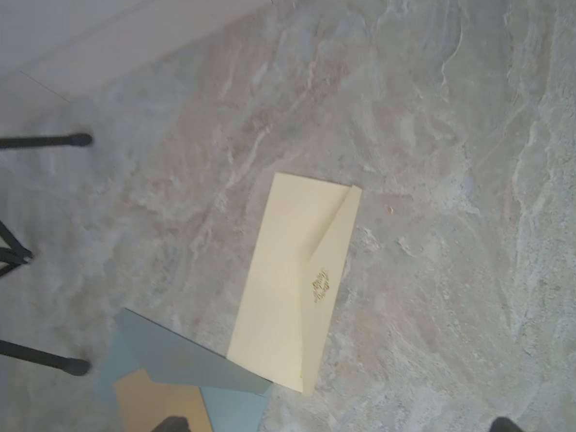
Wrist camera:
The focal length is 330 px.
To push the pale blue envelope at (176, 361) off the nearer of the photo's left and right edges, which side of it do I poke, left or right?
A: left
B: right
B
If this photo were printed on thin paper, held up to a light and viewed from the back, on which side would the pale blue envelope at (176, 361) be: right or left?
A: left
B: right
B
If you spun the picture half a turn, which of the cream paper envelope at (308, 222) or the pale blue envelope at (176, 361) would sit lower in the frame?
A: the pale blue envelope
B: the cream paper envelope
B
